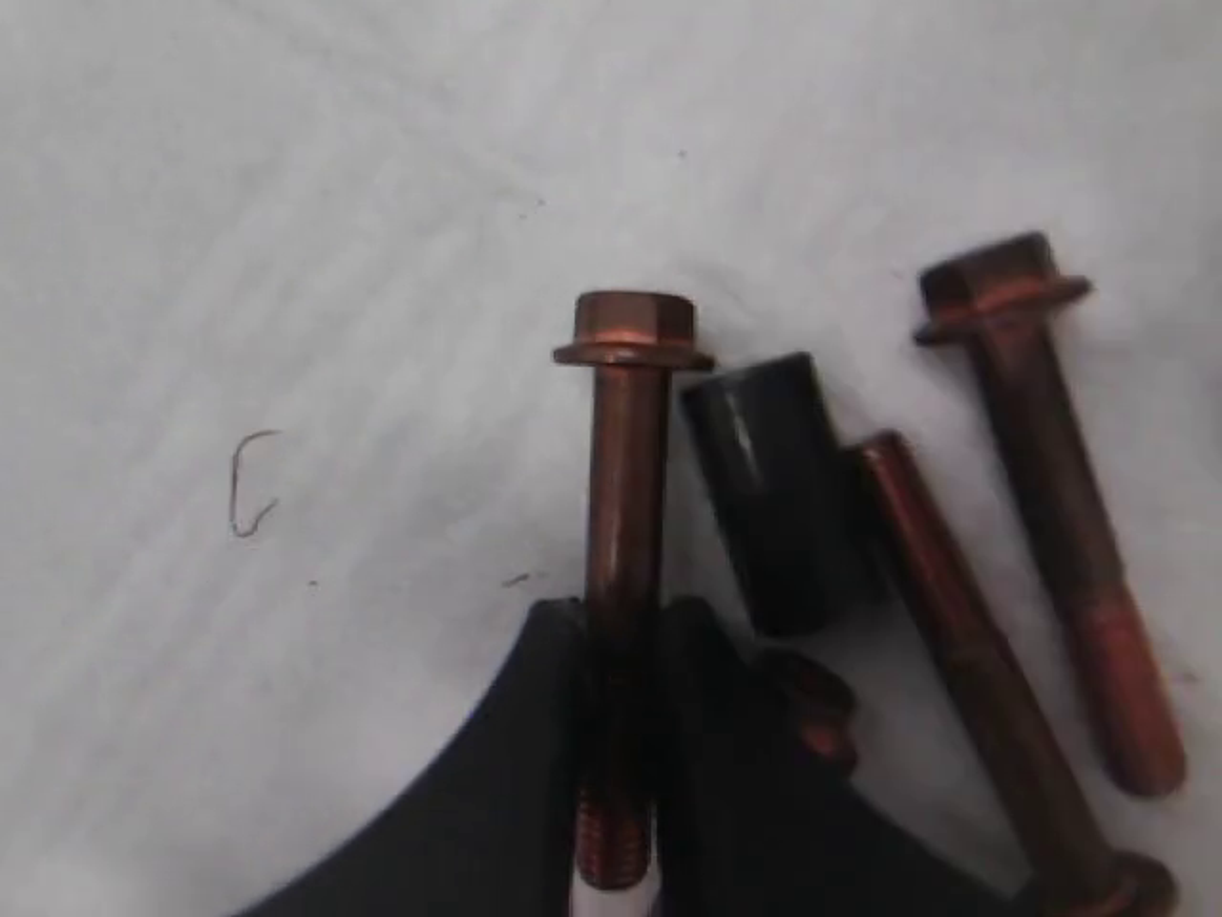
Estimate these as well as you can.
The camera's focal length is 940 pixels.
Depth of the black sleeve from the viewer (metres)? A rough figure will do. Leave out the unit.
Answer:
0.12
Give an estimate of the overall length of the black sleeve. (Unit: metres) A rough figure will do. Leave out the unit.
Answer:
0.03
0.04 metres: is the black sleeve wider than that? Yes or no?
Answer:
no
